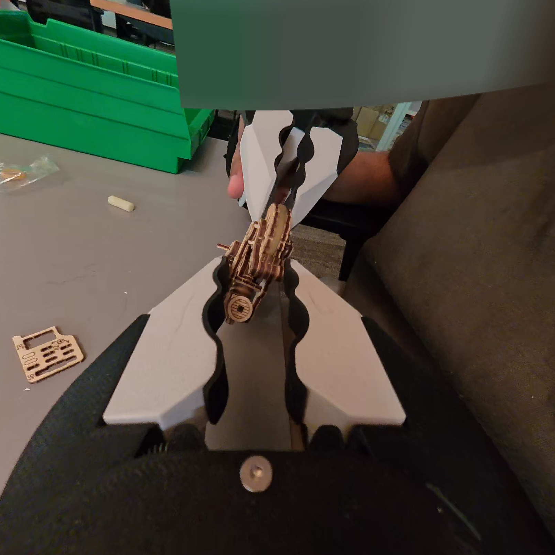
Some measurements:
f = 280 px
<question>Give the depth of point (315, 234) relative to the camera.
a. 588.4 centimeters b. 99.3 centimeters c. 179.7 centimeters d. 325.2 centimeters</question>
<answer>c</answer>
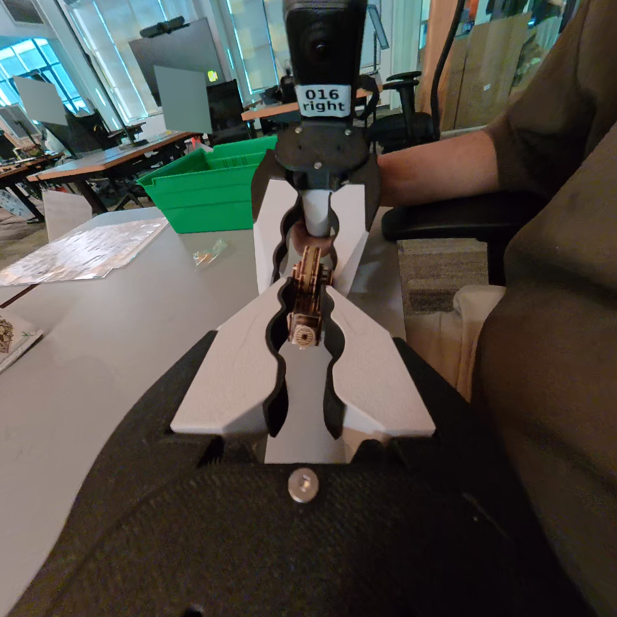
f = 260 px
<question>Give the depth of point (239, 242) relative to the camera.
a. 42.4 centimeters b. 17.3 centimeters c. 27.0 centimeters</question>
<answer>a</answer>
